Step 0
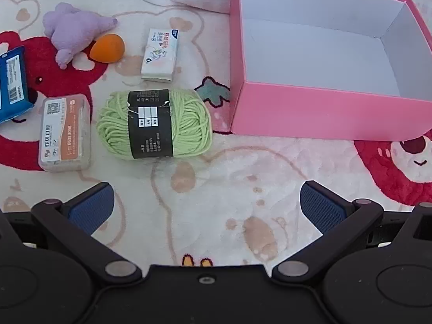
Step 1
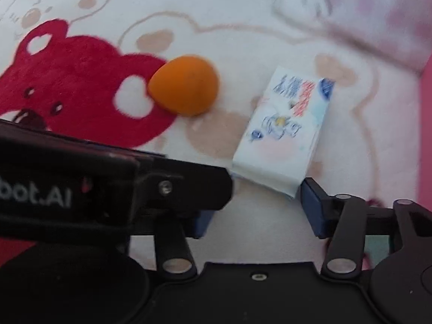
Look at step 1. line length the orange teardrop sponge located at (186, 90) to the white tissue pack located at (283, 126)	6 cm
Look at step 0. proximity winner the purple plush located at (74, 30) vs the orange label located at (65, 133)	the orange label
